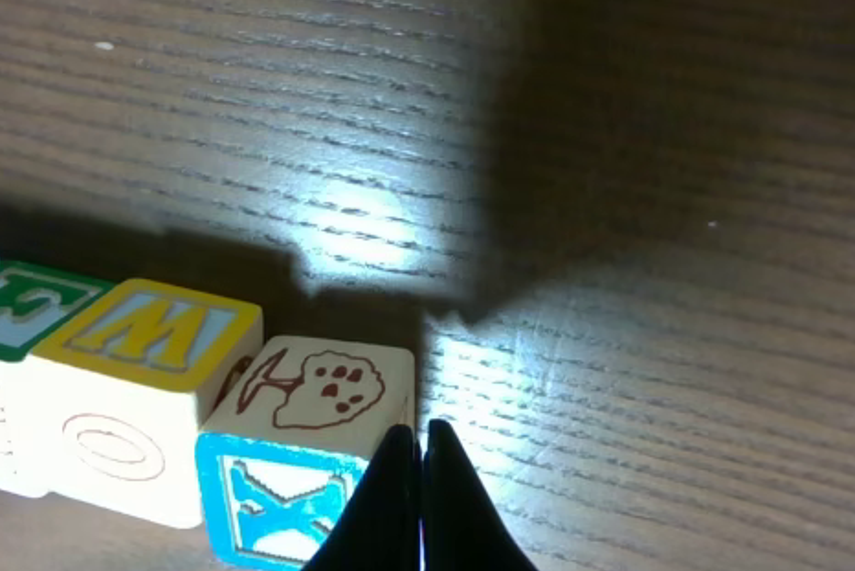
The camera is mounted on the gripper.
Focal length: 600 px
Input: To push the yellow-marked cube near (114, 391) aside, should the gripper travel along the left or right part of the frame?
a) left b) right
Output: a)
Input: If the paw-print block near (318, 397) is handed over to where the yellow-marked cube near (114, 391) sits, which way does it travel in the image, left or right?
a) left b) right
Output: a)
